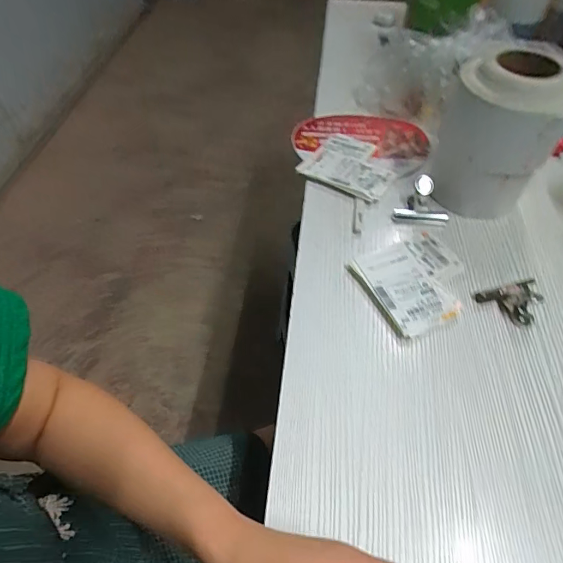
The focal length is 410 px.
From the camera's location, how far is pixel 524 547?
1.028ft

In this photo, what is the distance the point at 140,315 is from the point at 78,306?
0.24 meters

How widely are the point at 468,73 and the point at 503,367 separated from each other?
0.38 meters

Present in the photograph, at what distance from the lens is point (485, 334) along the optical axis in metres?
0.47

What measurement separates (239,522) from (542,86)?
0.58 meters

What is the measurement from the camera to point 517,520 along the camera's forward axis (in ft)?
1.08

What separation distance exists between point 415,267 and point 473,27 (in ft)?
1.45

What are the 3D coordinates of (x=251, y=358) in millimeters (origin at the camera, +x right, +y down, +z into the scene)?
(-83, 230, 1173)

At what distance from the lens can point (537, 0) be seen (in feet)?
2.78

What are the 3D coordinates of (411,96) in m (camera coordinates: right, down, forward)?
(0.239, -0.324, 0.799)

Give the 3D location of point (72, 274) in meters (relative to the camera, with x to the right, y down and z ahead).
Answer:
(-0.726, -0.009, 1.503)

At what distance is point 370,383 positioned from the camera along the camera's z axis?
0.43 metres

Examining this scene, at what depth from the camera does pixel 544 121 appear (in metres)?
0.52

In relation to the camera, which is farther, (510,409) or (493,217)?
(493,217)

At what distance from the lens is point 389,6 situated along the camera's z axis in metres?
1.16

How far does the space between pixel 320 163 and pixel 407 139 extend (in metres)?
0.17

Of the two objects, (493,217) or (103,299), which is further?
(103,299)

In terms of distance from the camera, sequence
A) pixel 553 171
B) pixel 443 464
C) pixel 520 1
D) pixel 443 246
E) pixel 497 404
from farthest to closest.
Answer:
pixel 520 1
pixel 553 171
pixel 443 246
pixel 497 404
pixel 443 464

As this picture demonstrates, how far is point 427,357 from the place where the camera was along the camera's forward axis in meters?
0.45

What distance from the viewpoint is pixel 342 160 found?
676mm

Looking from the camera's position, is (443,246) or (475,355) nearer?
(475,355)

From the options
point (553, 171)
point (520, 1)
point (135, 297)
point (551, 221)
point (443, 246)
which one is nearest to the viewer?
point (443, 246)

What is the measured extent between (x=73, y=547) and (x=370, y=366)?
331 mm
